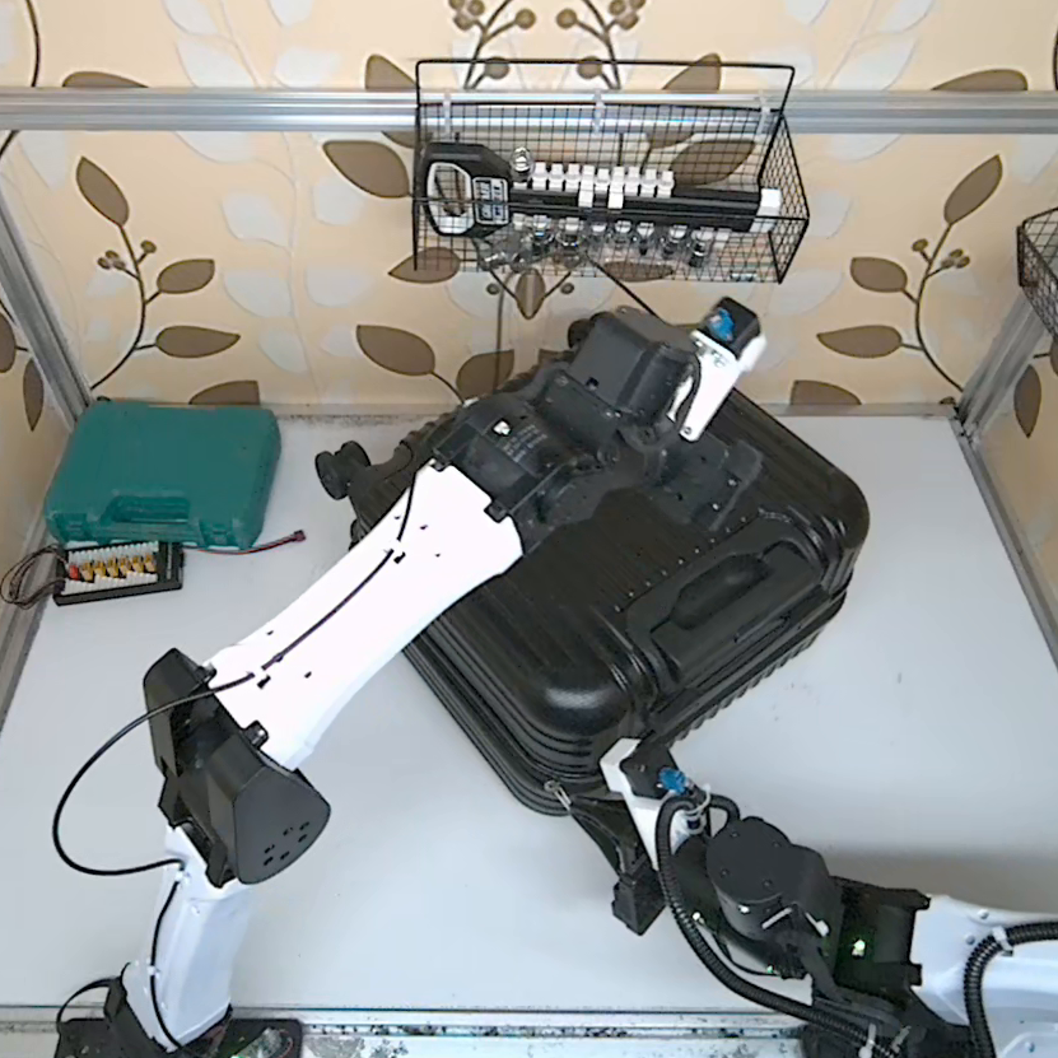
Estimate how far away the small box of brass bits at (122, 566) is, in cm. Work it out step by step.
Actual span ≈ 13.8 cm
Edges: (60, 575), (185, 556)
Span in the image = √((185 - 60)² + (575 - 556)²) = 126 px
Focal length ≈ 940 px
Distance = focal length × actual span / span in the image = 940 × 13.8 / 126 = 103.0 cm
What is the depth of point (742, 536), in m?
0.844
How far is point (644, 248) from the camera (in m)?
0.915
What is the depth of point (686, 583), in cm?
81.4
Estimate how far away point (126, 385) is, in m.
1.243
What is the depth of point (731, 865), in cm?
60.9
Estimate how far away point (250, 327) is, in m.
1.175
